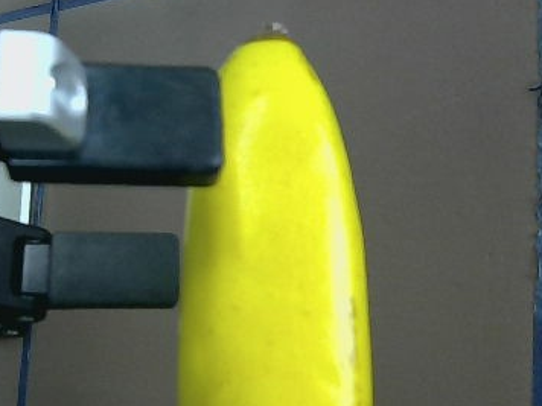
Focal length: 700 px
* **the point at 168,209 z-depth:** 51.9 cm.
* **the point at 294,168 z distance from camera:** 14.0 cm.
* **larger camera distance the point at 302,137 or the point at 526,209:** The point at 526,209.
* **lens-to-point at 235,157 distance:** 14.2 cm.
